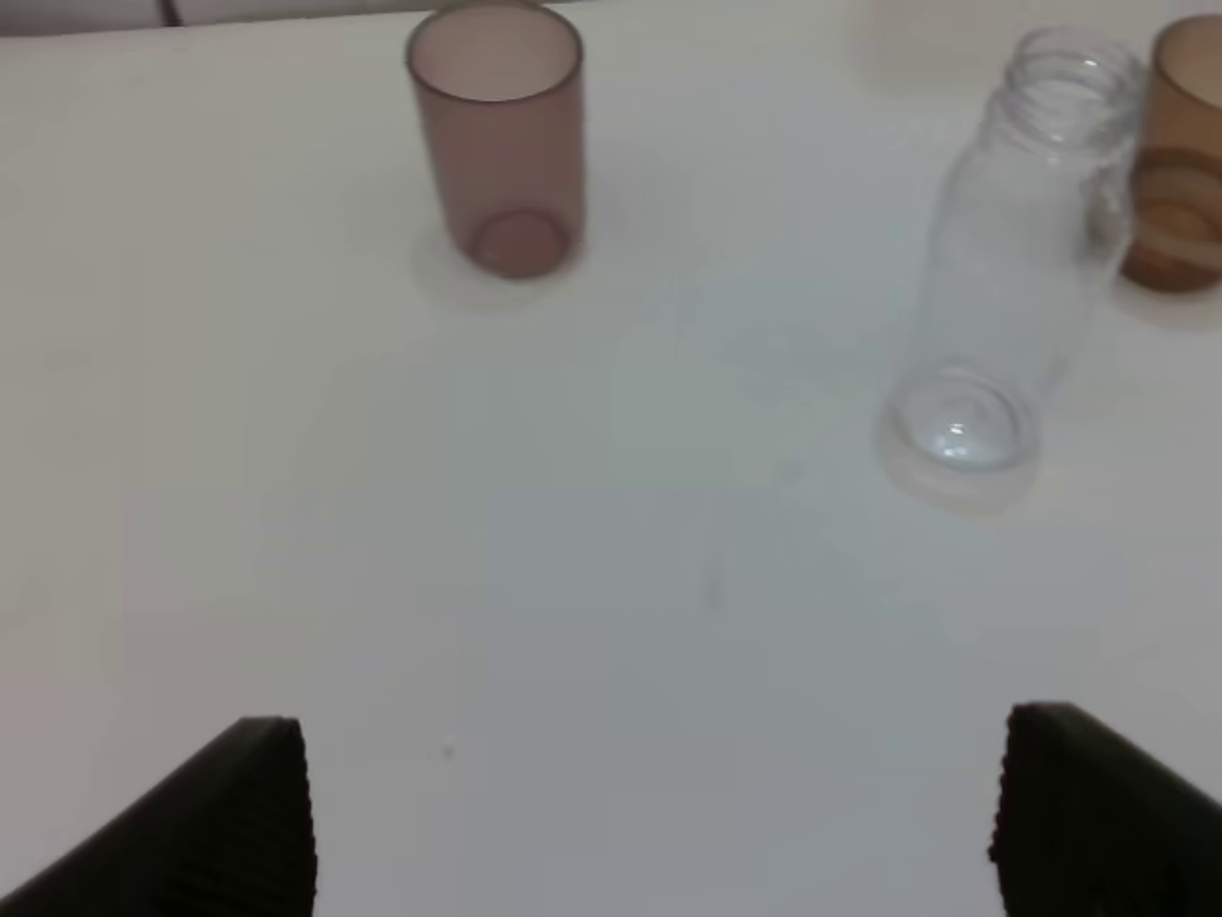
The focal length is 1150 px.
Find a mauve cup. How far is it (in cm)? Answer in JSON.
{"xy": [499, 136], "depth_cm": 45.6}
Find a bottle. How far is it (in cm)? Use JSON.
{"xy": [1007, 247], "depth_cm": 38.6}
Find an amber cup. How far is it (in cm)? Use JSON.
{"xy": [1180, 165], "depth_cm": 47.3}
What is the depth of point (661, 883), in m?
0.36
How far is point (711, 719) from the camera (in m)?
0.39
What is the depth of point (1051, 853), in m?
0.11
